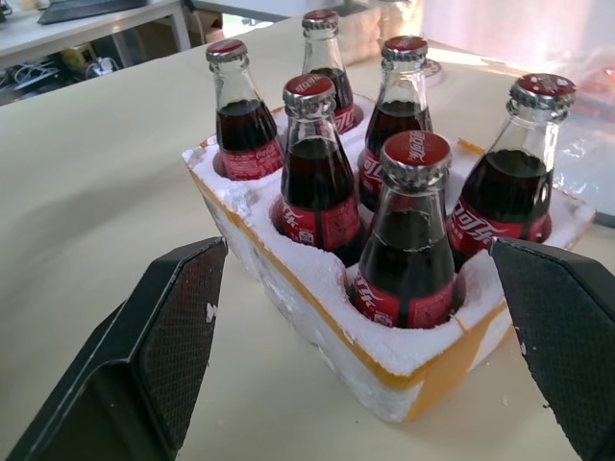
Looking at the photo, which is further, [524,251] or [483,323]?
[483,323]

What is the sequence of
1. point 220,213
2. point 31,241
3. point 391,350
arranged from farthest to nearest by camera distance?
point 31,241, point 220,213, point 391,350

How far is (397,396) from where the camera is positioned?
187mm

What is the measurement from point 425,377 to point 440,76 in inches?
20.99

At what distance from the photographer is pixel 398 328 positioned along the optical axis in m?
0.182

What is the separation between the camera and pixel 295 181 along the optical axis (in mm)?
226

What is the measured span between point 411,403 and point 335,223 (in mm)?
110

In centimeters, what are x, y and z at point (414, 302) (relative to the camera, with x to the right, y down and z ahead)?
(5.2, 3.4, 17.9)

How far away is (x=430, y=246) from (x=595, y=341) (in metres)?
0.102

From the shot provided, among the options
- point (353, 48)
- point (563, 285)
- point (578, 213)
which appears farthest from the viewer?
point (353, 48)

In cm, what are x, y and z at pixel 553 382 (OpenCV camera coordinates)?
(4.9, 3.1, 7.5)

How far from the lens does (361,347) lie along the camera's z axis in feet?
0.586

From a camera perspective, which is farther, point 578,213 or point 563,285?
point 578,213

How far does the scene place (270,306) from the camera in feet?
1.016

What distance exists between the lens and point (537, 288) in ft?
0.267

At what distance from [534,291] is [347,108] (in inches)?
10.28

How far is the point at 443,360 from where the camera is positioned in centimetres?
17.9

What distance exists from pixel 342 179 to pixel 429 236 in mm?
77

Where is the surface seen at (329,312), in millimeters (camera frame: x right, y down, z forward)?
(13, 43, 195)

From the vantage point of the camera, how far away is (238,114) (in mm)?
270

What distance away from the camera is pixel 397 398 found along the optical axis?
0.626ft

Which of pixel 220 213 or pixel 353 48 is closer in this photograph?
pixel 220 213
